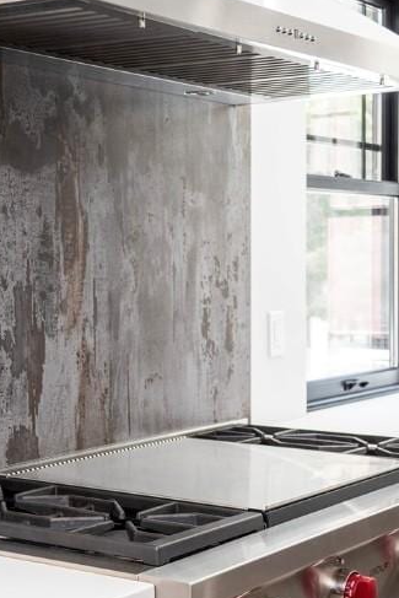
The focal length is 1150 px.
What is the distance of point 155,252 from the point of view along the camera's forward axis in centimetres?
236

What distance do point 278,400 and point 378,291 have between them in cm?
89

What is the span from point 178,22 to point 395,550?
879 mm

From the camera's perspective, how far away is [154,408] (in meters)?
2.35

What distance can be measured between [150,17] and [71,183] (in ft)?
1.88

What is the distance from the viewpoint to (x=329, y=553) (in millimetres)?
1609

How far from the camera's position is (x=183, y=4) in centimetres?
164

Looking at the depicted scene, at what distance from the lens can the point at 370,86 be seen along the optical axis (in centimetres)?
229

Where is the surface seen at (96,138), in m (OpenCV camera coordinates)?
(-0.20, -0.31, 2.21)

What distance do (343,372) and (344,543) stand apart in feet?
5.66

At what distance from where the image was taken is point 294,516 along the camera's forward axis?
1679 millimetres

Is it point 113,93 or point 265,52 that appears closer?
point 265,52

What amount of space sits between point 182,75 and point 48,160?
1.06ft

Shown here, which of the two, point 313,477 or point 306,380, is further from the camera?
point 306,380

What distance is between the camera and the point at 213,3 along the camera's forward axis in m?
1.70

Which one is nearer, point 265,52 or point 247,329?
point 265,52

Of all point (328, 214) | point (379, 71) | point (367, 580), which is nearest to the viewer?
point (367, 580)

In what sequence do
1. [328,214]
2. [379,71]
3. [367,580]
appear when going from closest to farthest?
[367,580] < [379,71] < [328,214]

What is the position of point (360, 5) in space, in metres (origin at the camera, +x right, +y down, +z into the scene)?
(0.47, -0.85, 3.38)

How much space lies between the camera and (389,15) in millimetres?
3509

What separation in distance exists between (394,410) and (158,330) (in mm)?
1103

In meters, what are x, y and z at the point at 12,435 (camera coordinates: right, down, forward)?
(-0.33, 0.24, 1.99)

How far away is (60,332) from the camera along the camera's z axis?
210 cm
